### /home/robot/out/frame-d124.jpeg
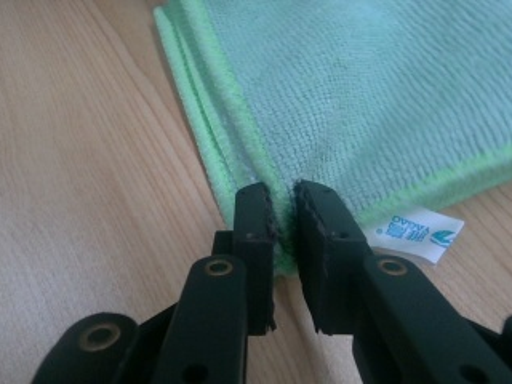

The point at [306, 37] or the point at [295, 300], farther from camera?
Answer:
The point at [306, 37].
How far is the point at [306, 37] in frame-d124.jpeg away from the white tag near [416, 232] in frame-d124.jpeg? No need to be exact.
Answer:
Approximately 0.08 meters.
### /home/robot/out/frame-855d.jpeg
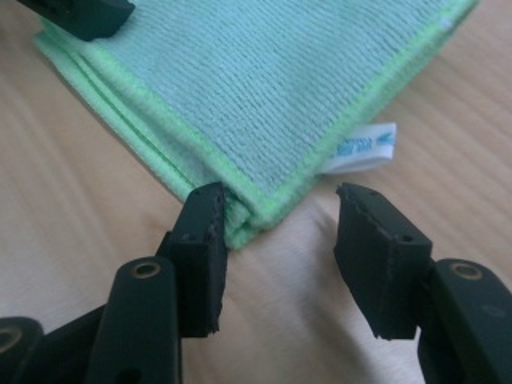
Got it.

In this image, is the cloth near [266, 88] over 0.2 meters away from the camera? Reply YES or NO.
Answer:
NO.
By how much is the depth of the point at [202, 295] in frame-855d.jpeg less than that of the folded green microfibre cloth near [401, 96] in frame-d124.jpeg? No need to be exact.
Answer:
0.04 meters.
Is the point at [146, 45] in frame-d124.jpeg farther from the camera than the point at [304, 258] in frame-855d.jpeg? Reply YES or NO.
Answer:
YES.
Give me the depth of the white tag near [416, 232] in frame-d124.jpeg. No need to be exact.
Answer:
Approximately 0.10 meters.
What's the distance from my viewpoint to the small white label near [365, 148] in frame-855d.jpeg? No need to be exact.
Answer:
Approximately 0.11 meters.
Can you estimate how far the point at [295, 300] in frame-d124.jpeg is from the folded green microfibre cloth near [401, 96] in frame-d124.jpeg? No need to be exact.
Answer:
Approximately 0.07 meters.
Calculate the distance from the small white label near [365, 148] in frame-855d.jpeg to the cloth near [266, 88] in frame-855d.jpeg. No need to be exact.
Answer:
Approximately 0.04 meters.
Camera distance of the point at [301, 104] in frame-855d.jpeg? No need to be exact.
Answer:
Approximately 0.12 meters.
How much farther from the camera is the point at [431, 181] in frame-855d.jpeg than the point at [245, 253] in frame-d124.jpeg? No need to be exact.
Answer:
0.05 meters.
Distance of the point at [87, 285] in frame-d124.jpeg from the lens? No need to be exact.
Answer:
Approximately 0.11 meters.
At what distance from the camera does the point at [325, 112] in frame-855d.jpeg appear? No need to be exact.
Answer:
Approximately 0.11 meters.
